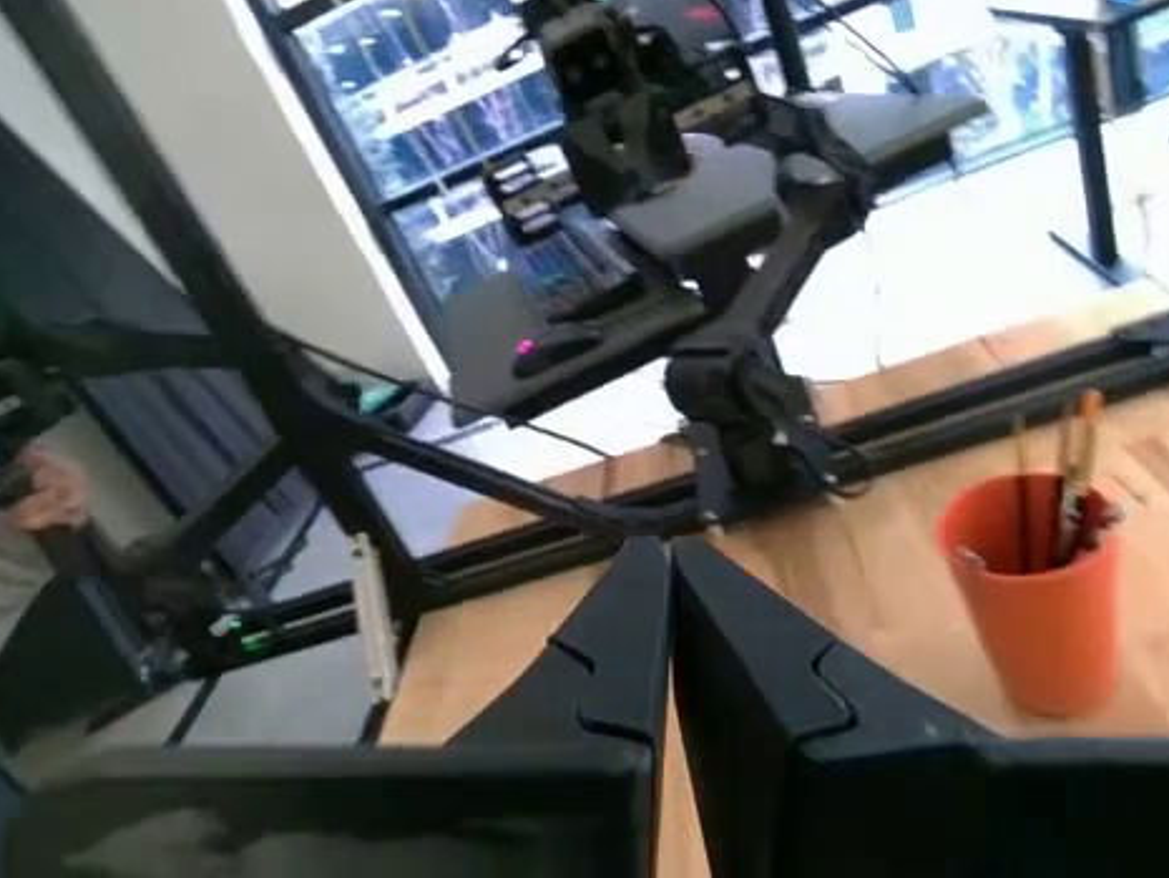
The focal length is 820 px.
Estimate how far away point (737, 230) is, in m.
1.01
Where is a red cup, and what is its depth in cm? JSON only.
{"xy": [1044, 610], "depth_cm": 39.9}
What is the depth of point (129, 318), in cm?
286.6
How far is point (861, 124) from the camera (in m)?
1.12
